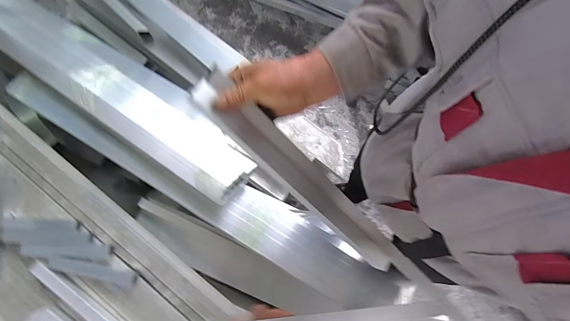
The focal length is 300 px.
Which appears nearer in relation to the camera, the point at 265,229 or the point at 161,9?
the point at 265,229

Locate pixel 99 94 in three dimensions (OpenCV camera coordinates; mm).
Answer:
(-480, -172, 788)

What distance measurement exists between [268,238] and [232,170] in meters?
0.20

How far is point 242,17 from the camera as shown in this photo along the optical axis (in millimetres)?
1522

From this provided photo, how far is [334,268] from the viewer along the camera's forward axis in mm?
825

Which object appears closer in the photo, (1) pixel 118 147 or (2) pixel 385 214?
(2) pixel 385 214

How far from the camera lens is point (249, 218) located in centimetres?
79.6

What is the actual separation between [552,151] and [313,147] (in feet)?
2.99

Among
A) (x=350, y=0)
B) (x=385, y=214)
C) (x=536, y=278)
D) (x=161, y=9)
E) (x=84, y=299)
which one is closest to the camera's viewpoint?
(x=536, y=278)

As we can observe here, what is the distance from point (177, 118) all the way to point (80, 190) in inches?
11.22

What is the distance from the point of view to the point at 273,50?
1.47 meters

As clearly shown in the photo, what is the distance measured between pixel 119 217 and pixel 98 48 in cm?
60.0

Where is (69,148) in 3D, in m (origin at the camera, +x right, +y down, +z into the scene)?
(-0.644, -0.035, 0.910)

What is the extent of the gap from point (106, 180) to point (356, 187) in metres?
0.90

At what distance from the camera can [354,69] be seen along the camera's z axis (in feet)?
1.28

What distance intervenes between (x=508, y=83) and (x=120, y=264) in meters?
0.75

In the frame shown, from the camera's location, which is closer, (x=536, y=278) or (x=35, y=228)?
(x=536, y=278)

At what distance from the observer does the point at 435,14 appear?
0.923 feet

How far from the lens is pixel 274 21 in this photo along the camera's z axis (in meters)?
1.53

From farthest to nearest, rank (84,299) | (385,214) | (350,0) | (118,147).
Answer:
(350,0)
(118,147)
(84,299)
(385,214)

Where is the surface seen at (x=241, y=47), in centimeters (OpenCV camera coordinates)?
(-20.9, -54.6, 147.5)

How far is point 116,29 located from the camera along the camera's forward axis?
3.330 feet

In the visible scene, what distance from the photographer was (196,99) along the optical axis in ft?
1.18
